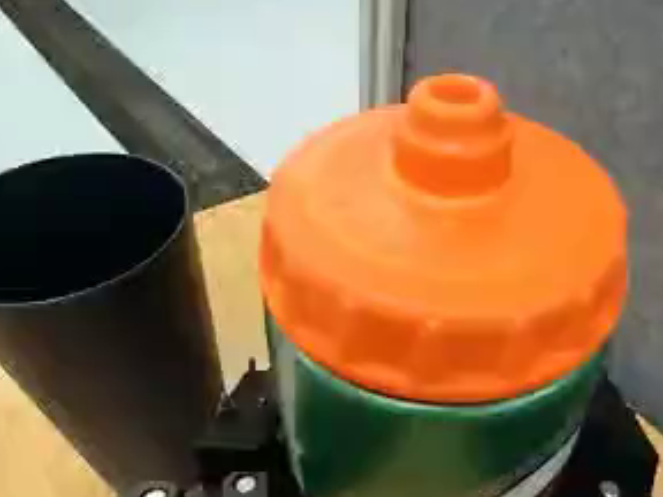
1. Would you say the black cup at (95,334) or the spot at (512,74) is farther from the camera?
the spot at (512,74)
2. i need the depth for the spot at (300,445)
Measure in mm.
103 mm
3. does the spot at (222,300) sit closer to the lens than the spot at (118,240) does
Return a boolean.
false
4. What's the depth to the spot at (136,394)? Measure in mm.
244 mm
